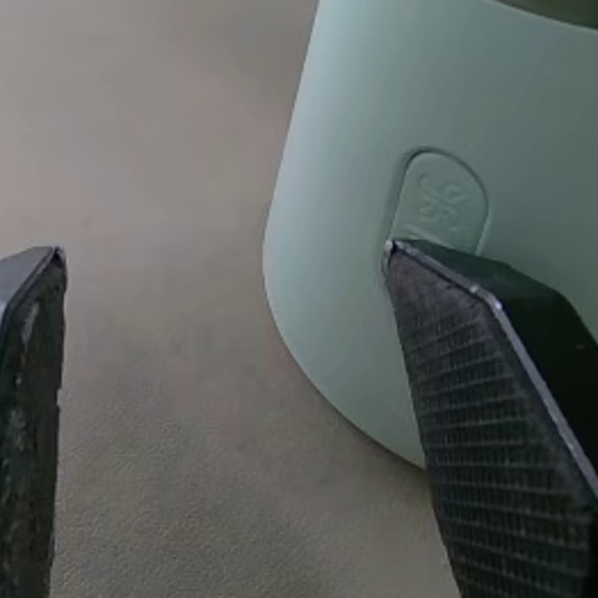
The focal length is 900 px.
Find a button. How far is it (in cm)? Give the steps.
Position in the image: (448, 206)
Endpoints: (400, 191), (487, 212)
Apparent size = √((487 - 400)² + (212 - 191)²) = 89 px
Real size ≈ 1.0 cm
Distance = focal length · real size / apparent size = 900 · 1.0 / 89 = 10.1 cm
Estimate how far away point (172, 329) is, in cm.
13.3
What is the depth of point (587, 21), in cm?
8.7
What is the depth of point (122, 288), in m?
0.139
